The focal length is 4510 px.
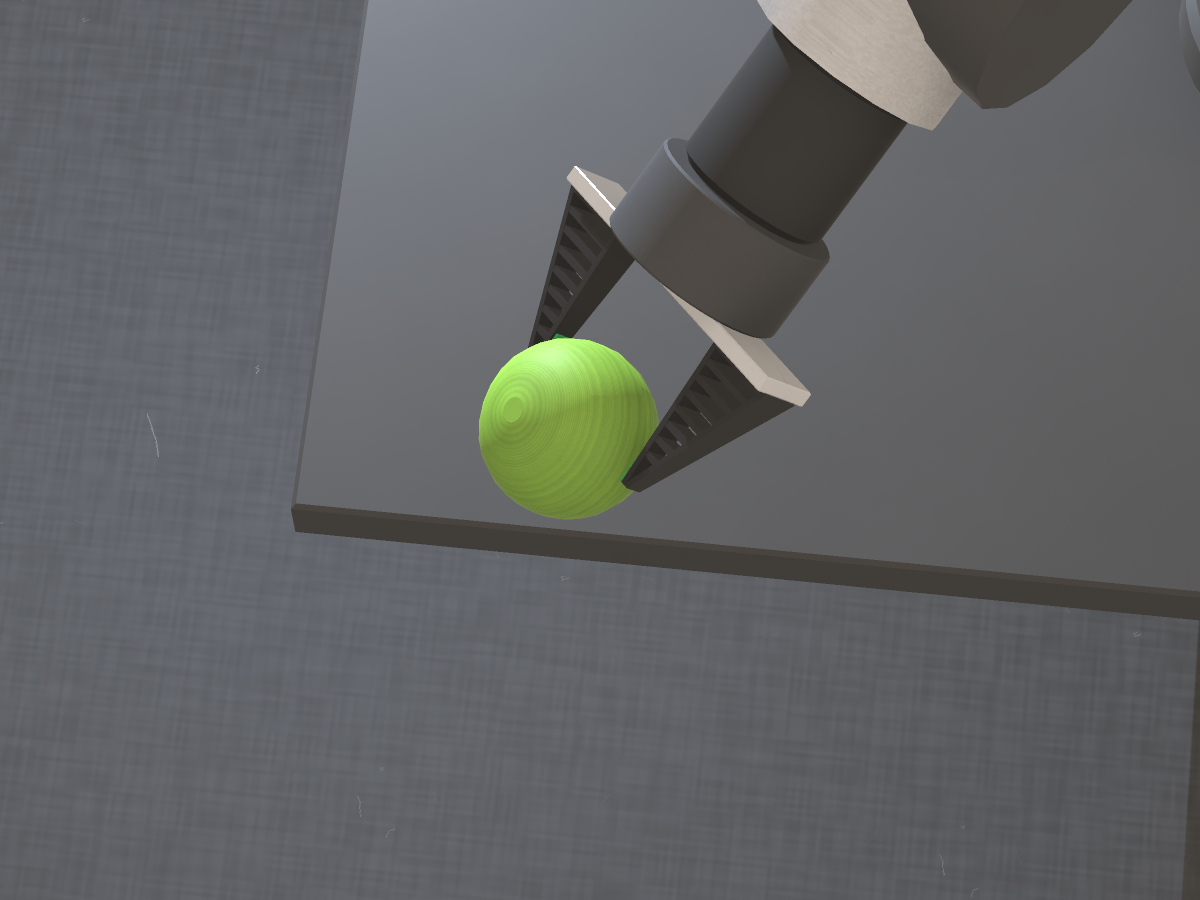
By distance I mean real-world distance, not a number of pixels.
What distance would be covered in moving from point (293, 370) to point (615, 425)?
1385 mm

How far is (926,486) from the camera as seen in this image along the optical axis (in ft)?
6.107

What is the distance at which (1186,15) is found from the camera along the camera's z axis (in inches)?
75.23

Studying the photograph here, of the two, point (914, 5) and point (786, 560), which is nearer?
point (914, 5)

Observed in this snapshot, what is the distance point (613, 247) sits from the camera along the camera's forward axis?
1.582 metres

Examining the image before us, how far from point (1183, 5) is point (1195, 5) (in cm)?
1.5

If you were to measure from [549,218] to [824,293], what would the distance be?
0.121 meters

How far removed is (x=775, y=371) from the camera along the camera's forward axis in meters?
1.525

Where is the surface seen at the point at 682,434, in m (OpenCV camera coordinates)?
(0.028, -0.005, 1.543)

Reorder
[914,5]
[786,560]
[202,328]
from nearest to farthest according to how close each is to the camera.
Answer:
[914,5], [786,560], [202,328]

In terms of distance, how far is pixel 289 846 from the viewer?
9.177 ft

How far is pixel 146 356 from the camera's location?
2.924 m

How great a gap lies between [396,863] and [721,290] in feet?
4.308

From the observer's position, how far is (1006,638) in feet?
9.329

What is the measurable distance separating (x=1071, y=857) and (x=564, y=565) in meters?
0.370

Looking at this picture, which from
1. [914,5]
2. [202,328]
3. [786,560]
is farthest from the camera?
[202,328]

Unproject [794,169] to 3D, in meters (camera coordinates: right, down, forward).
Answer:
(0.066, -0.095, 1.520)

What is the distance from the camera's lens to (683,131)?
1.925 metres

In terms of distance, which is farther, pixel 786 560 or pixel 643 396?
pixel 786 560

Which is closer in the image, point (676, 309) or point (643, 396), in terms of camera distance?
point (643, 396)

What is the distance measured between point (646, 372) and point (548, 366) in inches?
12.93

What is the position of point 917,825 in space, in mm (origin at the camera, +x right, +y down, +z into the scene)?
(197, 233, 2798)

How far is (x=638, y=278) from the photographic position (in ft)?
6.229
